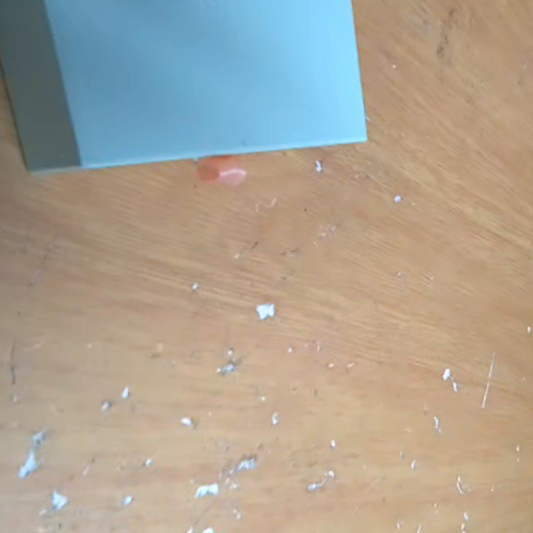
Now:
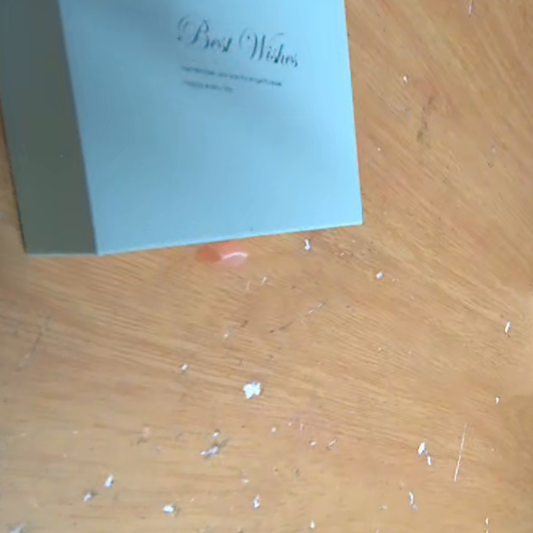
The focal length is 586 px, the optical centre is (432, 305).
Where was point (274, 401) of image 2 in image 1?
[289, 323]
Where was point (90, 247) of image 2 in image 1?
[75, 161]
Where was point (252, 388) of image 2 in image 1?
[265, 309]
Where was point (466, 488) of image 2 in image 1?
[495, 414]
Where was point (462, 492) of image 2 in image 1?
[490, 418]
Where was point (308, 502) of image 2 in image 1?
[328, 421]
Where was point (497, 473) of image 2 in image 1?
[529, 401]
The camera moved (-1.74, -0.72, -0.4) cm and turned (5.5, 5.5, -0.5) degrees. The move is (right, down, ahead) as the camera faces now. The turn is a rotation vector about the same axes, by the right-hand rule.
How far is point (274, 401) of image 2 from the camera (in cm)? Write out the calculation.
In image 1: (289, 323)
Lens distortion: small, but non-square pixels can throw off triangulation
Estimated depth ≈ 22.8 cm
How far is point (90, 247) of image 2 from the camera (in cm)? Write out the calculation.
In image 1: (75, 161)
Lens distortion: small, but non-square pixels can throw off triangulation
Estimated depth ≈ 13.5 cm
